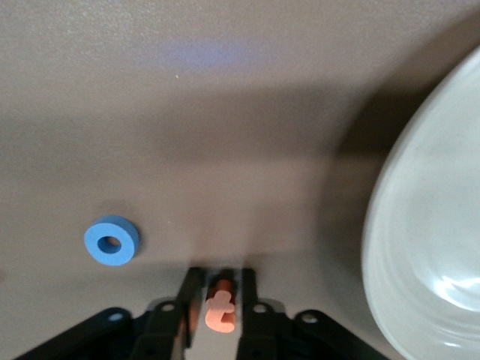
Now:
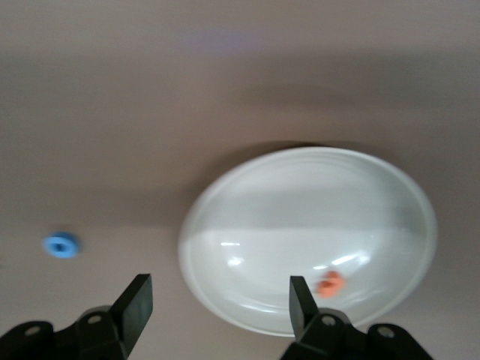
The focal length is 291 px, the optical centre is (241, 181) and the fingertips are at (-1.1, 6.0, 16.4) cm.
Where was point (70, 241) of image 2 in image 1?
[126, 233]
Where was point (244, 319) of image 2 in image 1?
out of view
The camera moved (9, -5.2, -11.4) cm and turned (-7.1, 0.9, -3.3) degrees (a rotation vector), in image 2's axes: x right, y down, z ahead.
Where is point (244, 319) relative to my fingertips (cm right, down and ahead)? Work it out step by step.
Match in image 1: out of view, so can't triangulate
Depth by eye ~ 27.6 cm
Right of the camera ~ 0.3 cm
Down from the camera ~ 13.3 cm
Offset = (right, down, depth) - fingertips = (0.3, 13.3, 27.6) - (-1.1, 6.0, 16.4) = (1.4, 7.3, 11.2) cm
If I closed now, would that point be between the fingertips? no
